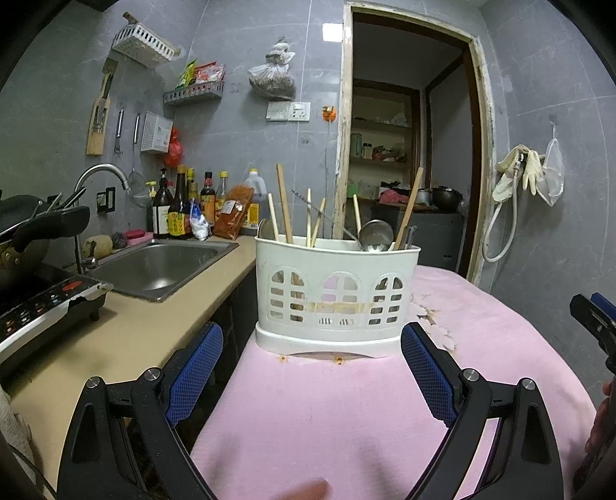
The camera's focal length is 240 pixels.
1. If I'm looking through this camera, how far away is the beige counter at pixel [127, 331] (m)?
approx. 0.24 m
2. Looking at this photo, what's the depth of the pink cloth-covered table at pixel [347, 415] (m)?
approx. 0.17 m
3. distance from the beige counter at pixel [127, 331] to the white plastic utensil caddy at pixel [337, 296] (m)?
approx. 0.28 m
